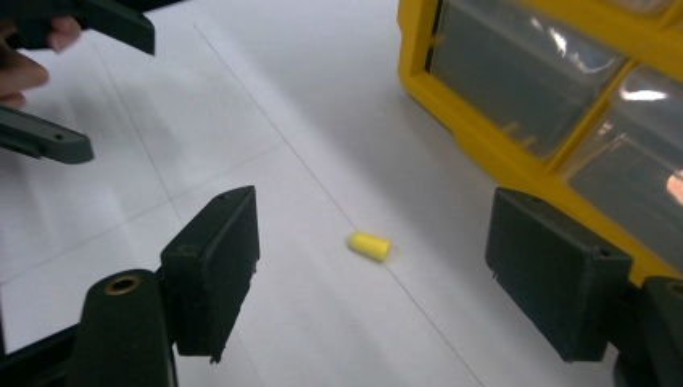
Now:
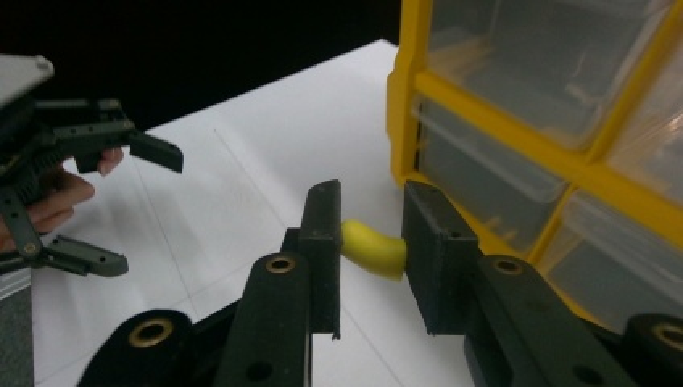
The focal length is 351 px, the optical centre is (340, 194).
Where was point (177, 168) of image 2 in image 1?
[149, 49]
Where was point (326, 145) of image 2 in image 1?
[323, 47]
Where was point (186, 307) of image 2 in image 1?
[167, 210]
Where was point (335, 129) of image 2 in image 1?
[334, 31]
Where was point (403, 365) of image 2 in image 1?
[408, 270]
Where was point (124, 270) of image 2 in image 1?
[89, 156]
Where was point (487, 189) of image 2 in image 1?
[512, 84]
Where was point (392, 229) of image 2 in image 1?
[397, 136]
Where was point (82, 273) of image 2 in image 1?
[36, 155]
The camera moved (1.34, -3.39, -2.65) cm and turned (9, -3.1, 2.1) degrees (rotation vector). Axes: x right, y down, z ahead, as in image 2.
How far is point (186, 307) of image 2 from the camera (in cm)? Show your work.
In image 1: (167, 210)
Lens distortion: small
With the camera's turn undone = (167, 210) rotated by (-9, 3.1, -2.1) degrees = (188, 271)
Disparity in y = 271 - 307 = -36 px
Pixels from centre = 271 - 194 = 77 px
Depth = (focal length × move down - pixels from centre × move ahead) / disparity = (351 × (-3.39) - 77 × (-2.65)) / (-36) = (-1189.89 - (-204.05)) / (-36) = -985.84 / (-36) = 27.4 cm
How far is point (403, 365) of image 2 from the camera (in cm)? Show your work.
In image 1: (408, 270)
Lens distortion: small
With the camera's turn undone = (408, 270) rotated by (-9, 3.1, -2.1) degrees = (436, 329)
Disparity in y = 329 - 365 = -36 px
Pixels from centre = 329 - 194 = 135 px
Depth = (focal length × move down - pixels from centre × move ahead) / disparity = (351 × (-3.39) - 135 × (-2.65)) / (-36) = (-1189.89 - (-357.75)) / (-36) = -832.14 / (-36) = 23.1 cm
